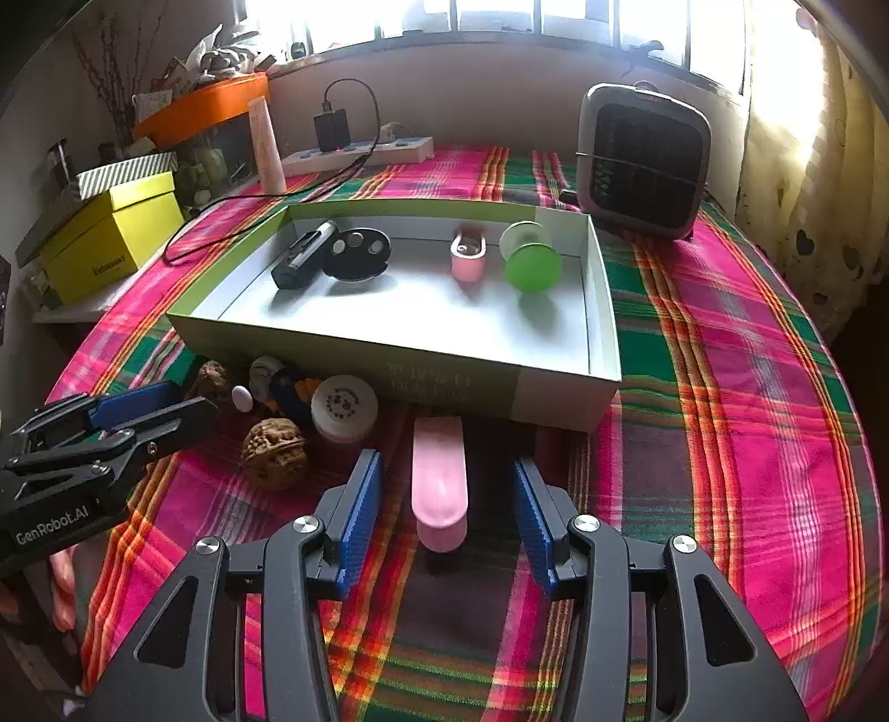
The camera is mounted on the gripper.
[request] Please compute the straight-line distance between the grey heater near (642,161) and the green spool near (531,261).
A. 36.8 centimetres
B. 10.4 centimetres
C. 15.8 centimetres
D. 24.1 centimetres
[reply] C
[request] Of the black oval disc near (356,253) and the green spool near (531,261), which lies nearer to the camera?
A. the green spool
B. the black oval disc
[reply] A
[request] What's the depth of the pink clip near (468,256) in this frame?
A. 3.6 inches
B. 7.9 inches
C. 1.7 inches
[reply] B
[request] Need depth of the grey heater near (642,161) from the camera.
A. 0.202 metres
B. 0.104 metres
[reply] A
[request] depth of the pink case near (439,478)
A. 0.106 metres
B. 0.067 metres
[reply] A
